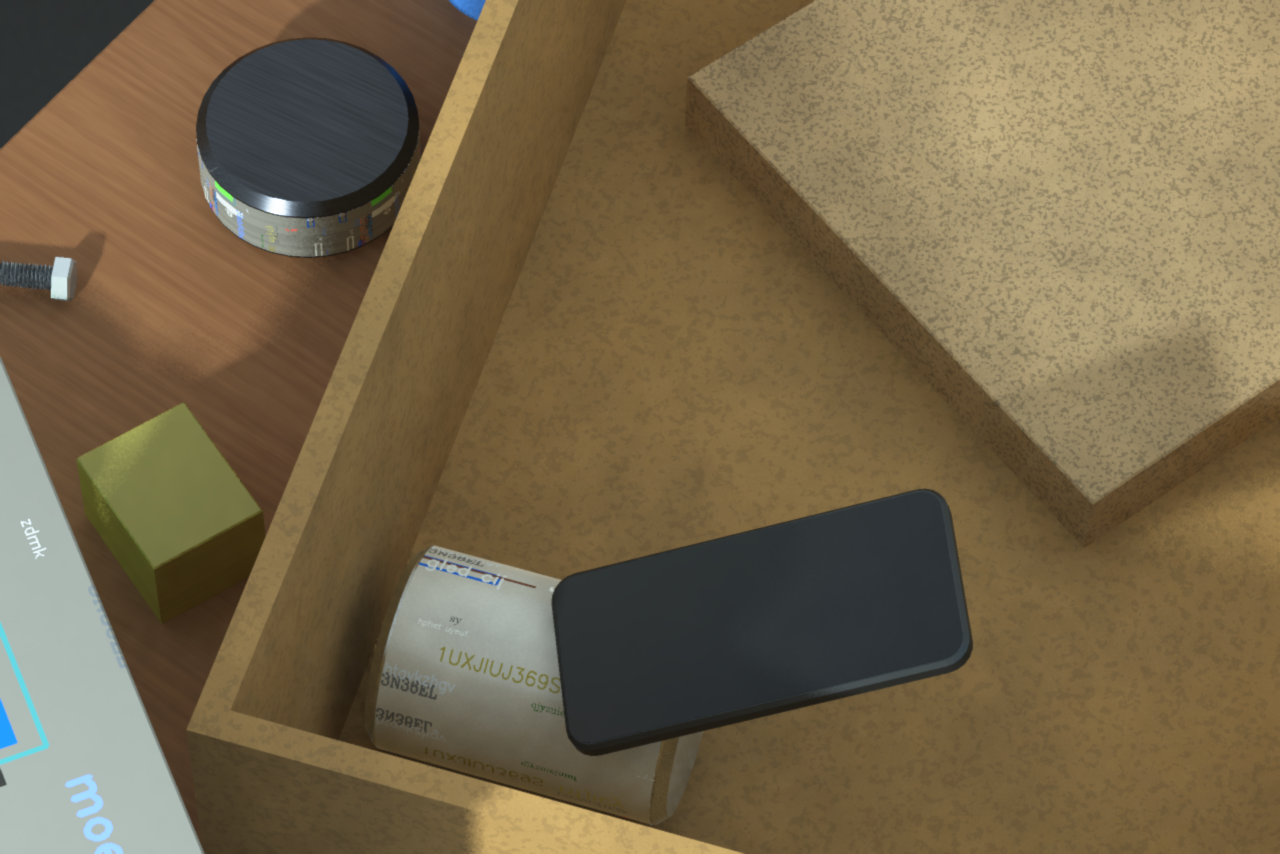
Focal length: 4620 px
**How far away does the phone @ (761, 622) sit from the point where this was shot?**
Looking through the camera, the phone @ (761, 622) is about 156 centimeters away.

**Give the depth of the can @ (500, 691) relative to the camera.**
From where the picture was taken, the can @ (500, 691) is about 159 centimeters away.

**depth of the point at (702, 336)**
The point at (702, 336) lies at roughly 175 centimeters from the camera.

**What's the z-distance of the block @ (172, 512) from the camera?**
The estimated depth of the block @ (172, 512) from the camera is 166 centimeters.

